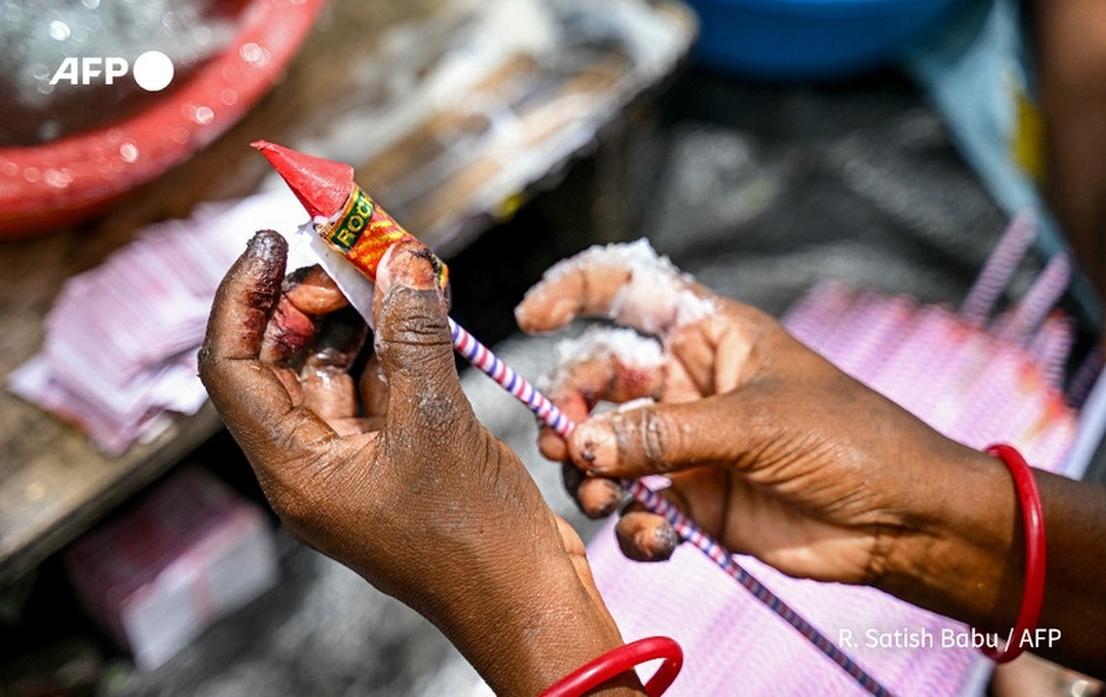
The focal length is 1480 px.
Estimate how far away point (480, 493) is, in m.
0.427
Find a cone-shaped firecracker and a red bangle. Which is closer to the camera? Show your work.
Cone-shaped firecracker: pixel (340, 208), depth ≈ 41.6 cm
Red bangle: pixel (1030, 552), depth ≈ 47.6 cm
Comparison: 41.6 < 47.6
Answer: cone-shaped firecracker
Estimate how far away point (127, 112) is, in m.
0.624
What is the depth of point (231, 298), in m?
0.426
